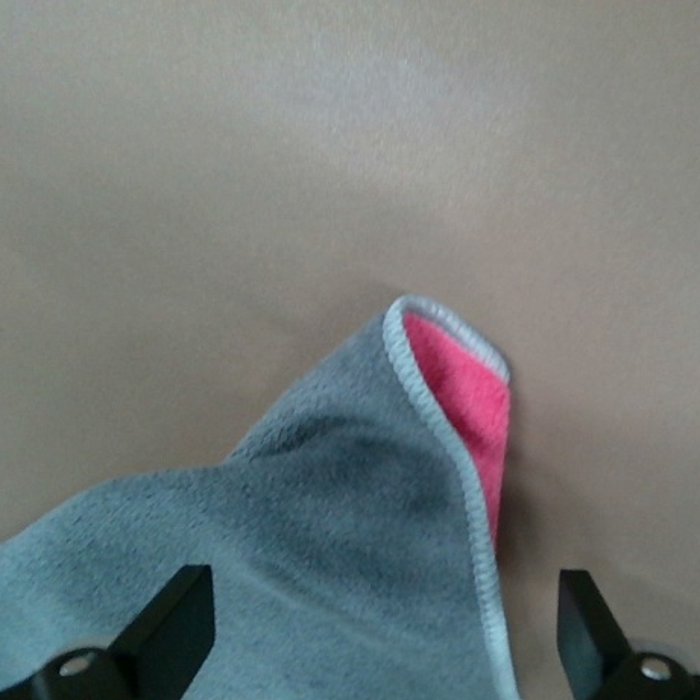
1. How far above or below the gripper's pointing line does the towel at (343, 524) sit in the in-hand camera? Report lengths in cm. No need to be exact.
1 centimeter up
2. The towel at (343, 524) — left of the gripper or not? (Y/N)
Y
